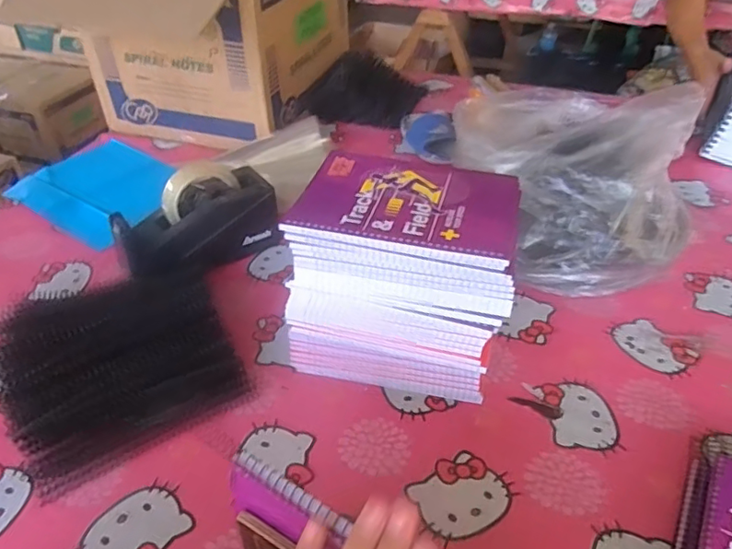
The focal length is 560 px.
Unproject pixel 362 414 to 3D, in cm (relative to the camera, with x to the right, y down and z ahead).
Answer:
(-0.4, 14.0, 56.5)

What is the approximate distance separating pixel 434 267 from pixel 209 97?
65.6cm

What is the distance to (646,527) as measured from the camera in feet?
1.559

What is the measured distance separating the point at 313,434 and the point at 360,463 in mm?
57

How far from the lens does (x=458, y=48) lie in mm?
2468

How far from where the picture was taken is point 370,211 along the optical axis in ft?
1.681

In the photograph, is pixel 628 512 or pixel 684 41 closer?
pixel 628 512

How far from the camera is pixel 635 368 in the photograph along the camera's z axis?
0.614 meters

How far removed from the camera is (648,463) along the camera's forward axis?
522mm

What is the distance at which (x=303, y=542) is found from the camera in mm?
312

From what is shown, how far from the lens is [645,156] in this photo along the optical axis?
63.8 cm

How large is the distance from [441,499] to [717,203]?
26.94 inches

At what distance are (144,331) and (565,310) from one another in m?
0.481

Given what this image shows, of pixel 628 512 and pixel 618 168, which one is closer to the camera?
pixel 628 512

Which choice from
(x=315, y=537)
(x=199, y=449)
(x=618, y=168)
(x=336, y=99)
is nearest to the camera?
(x=315, y=537)

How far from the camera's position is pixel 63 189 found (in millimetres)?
953

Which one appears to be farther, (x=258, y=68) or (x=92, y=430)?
(x=258, y=68)

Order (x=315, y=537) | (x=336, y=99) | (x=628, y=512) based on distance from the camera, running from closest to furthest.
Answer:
(x=315, y=537) < (x=628, y=512) < (x=336, y=99)

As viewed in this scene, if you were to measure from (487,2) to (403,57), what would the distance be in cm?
45.2

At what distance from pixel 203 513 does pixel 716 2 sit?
2.263 meters

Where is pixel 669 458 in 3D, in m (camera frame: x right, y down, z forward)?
(0.282, 0.171, 0.524)

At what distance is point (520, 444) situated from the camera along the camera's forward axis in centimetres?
54.2

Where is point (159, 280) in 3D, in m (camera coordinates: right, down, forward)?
(-0.220, 0.006, 0.602)
